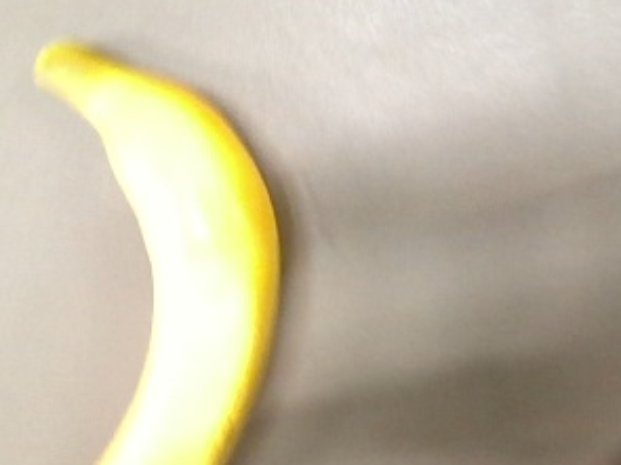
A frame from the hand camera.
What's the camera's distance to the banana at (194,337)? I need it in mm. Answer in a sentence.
The z-distance from the camera to the banana at (194,337) is 243 mm.
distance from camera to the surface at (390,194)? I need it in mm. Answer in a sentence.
From where the picture was taken, the surface at (390,194) is about 258 mm away.
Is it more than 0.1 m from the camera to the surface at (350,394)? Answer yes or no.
Yes.
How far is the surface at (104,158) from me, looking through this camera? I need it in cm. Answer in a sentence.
The z-distance from the camera to the surface at (104,158) is 27.4 cm.
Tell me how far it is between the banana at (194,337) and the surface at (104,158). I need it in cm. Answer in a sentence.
A string stretched from the banana at (194,337) to the surface at (104,158) would measure 7.1 cm.
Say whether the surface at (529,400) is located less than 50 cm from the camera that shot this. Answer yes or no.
Yes.
